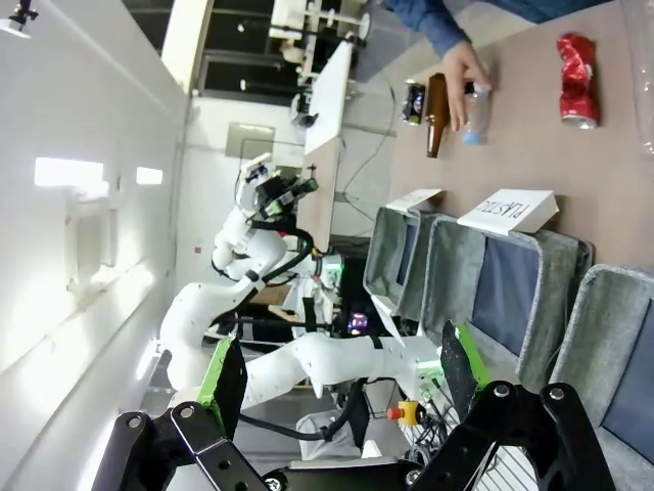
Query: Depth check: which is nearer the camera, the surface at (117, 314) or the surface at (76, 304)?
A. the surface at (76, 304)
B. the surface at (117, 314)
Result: A
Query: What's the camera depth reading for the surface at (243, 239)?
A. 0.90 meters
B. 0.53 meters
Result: A
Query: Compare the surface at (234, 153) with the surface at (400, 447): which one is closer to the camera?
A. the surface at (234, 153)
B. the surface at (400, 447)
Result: B
